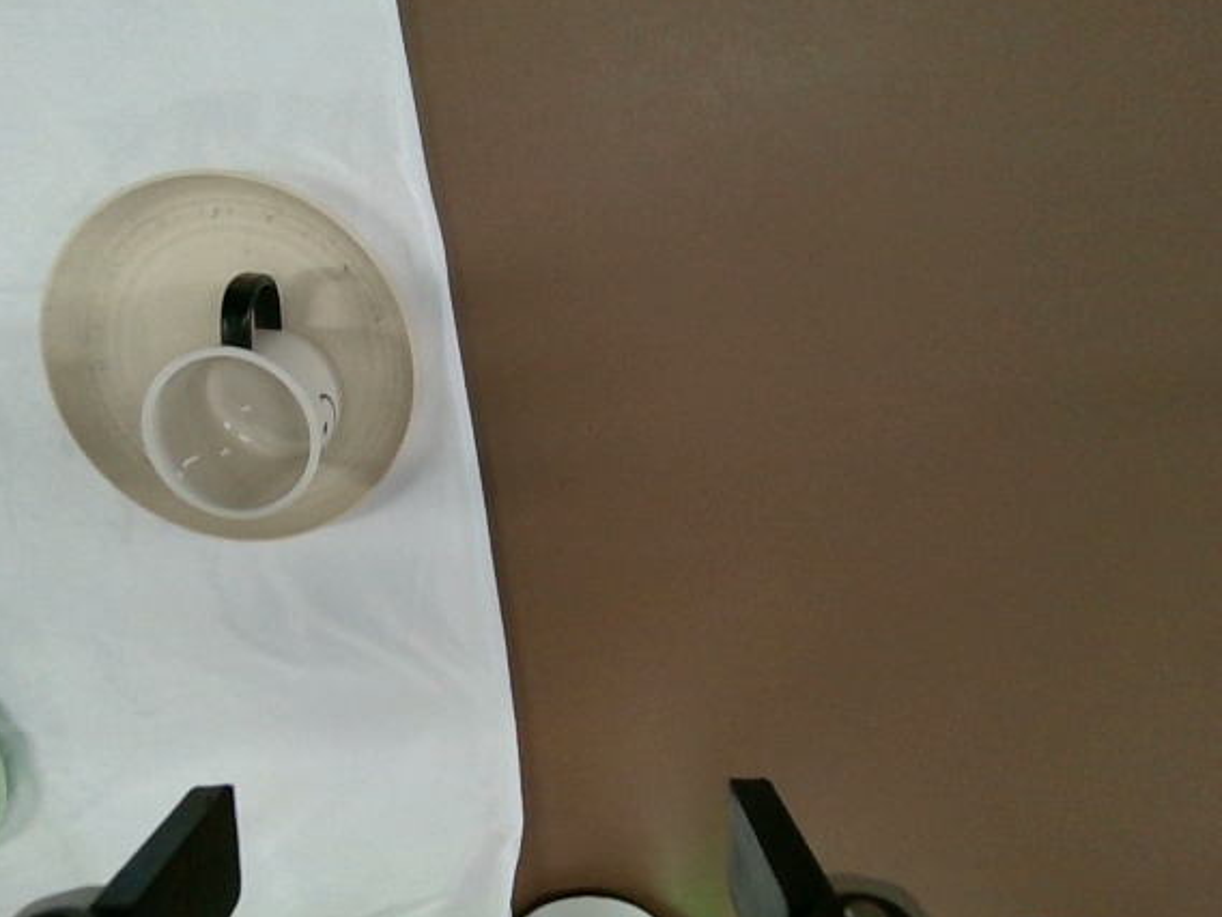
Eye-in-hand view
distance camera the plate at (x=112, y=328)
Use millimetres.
507 mm.
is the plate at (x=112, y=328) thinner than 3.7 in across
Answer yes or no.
No.
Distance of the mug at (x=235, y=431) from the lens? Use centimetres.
53.2 cm.
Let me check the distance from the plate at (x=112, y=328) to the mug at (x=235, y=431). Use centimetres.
9.4 cm.
